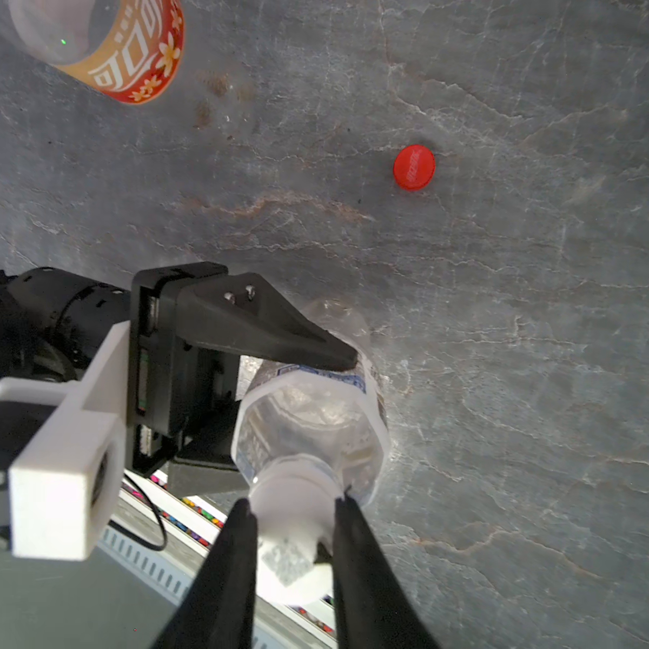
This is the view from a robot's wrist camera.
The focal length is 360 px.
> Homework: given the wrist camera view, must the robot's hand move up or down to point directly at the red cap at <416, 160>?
up
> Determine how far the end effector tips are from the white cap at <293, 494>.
7 mm
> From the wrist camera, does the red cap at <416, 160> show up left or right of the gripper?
right
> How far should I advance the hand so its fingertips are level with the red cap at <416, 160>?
219 mm
